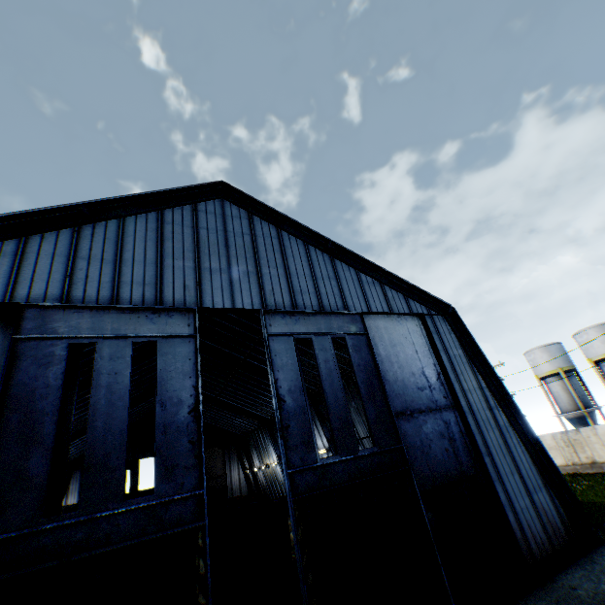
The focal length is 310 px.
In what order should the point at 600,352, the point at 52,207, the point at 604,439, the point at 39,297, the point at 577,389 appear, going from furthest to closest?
the point at 577,389, the point at 600,352, the point at 604,439, the point at 52,207, the point at 39,297

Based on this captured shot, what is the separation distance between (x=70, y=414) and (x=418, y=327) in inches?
538

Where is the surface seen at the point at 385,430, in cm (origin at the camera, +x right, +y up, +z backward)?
(302, -465, -1124)

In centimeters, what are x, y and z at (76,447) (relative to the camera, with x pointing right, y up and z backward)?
(-2565, -1644, -3527)

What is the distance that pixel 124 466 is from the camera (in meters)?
7.73

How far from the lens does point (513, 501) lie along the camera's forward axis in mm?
12179

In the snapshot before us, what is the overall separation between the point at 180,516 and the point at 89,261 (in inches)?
316

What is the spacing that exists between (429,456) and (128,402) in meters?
10.5

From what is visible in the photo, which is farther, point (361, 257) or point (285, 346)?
point (361, 257)

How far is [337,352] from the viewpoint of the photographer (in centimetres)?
2262

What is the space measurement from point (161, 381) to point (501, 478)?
13550mm

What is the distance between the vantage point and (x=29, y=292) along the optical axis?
894 cm

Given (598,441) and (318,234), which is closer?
(318,234)

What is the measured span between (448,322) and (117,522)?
1533 centimetres

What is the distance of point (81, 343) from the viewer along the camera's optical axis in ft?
28.7

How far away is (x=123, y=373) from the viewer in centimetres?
875

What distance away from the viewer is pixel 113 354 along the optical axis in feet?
29.1

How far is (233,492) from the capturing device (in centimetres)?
4884

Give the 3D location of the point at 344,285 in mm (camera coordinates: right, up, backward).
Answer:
(1956, 811, -14375)

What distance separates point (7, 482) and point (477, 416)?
15819 mm

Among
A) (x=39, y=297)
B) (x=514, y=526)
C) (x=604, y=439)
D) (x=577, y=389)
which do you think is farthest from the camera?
(x=577, y=389)

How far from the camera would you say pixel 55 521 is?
6.78 meters

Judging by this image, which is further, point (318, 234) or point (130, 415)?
point (130, 415)
